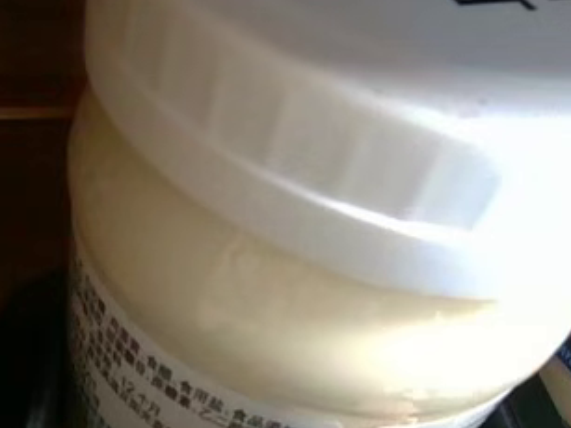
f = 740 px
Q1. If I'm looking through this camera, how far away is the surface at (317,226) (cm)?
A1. 5.2cm

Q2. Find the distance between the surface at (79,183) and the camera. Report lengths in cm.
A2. 6.5cm

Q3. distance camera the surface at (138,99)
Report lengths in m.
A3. 0.054m

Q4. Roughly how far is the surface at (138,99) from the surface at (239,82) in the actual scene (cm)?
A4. 0.8cm

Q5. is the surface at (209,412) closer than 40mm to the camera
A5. nope

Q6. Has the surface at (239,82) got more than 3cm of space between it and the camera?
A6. yep

